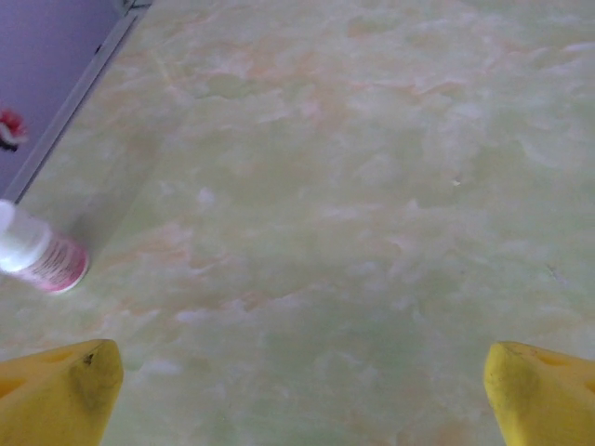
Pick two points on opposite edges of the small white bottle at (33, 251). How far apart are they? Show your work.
Actual span ≈ 2.8 cm
Edges: (18, 278), (49, 226)
Span in pixels = √((49 − 18)² + (278 − 226)²) = 61 px
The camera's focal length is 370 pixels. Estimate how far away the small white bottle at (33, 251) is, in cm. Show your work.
Depth = focal length × actual span ÷ span in pixels = 370 × 2.8 ÷ 61 = 17.0 cm
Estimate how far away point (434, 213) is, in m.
0.183
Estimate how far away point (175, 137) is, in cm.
24.9
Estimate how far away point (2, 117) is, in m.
0.304
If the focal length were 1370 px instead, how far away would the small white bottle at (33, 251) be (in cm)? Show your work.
Depth = focal length × actual span ÷ span in pixels = 1370 × 2.8 ÷ 61 = 62.9 cm
